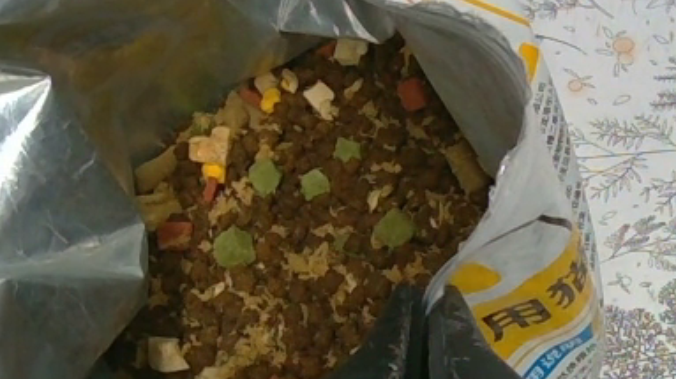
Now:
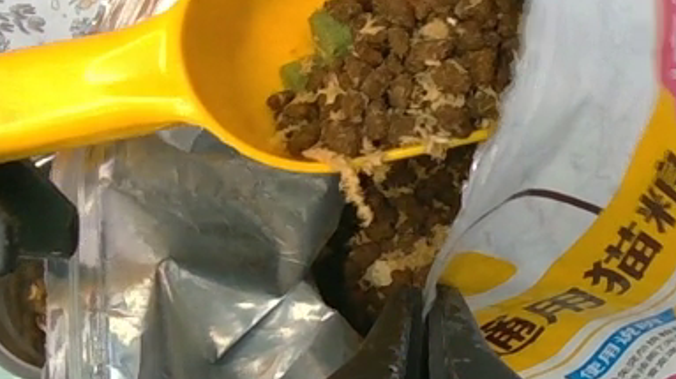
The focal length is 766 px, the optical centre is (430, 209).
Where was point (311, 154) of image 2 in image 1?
moved
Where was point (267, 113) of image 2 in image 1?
moved
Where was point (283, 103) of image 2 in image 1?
moved
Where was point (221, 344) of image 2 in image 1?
out of view
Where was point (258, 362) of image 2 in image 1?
out of view
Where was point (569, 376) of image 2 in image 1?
out of view
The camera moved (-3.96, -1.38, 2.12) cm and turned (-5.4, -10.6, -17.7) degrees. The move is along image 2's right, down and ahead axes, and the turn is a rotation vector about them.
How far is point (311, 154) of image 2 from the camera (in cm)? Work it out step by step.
In image 1: it moved, so can't triangulate
Estimated depth ≈ 17.9 cm
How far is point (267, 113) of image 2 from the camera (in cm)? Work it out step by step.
In image 1: it moved, so can't triangulate
Estimated depth ≈ 18.4 cm
